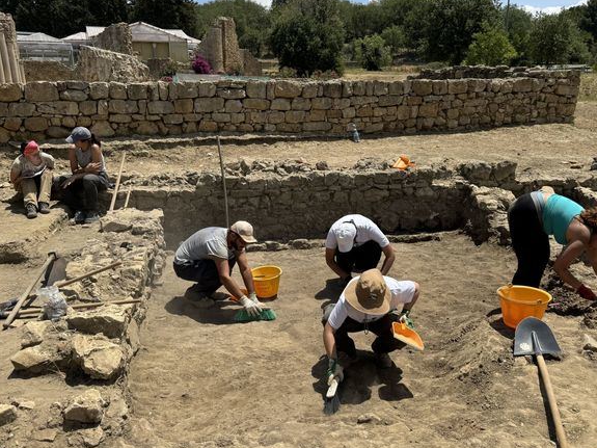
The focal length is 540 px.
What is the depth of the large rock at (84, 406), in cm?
336.3
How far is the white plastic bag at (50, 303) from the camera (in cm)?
451.2
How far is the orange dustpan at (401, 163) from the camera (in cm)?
911.7
